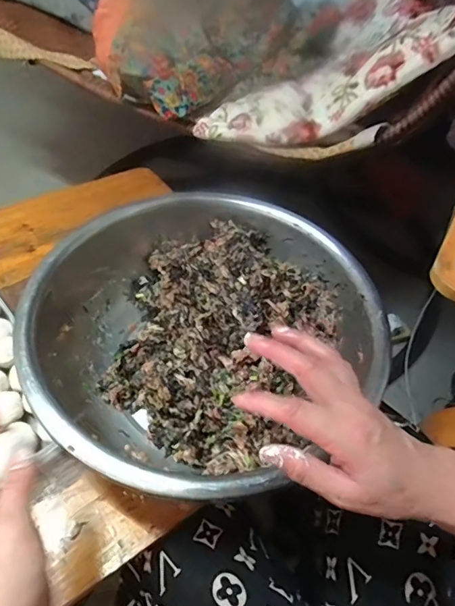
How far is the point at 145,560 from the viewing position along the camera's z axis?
493 millimetres

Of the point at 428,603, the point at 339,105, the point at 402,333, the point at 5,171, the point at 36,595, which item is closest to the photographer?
the point at 36,595

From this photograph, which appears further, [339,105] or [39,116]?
[39,116]

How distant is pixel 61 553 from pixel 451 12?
909 mm

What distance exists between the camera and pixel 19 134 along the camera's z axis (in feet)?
5.558

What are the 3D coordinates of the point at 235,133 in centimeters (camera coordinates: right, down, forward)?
(1.4, -31.5, 82.4)

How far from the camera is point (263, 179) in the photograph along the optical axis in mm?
1648

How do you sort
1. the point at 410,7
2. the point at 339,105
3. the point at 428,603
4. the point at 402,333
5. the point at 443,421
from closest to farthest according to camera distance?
the point at 428,603 < the point at 443,421 < the point at 339,105 < the point at 410,7 < the point at 402,333

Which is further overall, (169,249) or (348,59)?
(348,59)

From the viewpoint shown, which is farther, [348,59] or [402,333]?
[402,333]

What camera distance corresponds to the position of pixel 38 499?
47.1 cm

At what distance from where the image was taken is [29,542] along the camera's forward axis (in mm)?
254

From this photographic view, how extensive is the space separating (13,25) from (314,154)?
827mm

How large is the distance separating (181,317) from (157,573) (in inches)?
11.77

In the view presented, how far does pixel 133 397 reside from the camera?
1.783 ft

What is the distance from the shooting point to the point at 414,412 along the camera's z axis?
1109 mm

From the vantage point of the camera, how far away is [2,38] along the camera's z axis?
1.026 meters

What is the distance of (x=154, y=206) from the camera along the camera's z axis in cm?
59.1

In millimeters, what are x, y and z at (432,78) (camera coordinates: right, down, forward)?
(326, -358, 706)

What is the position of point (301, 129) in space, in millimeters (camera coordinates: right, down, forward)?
(129, -302, 774)

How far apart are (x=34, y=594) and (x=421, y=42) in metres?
0.791

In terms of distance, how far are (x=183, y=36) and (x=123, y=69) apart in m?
0.136

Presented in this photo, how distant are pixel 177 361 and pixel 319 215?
46.50 inches
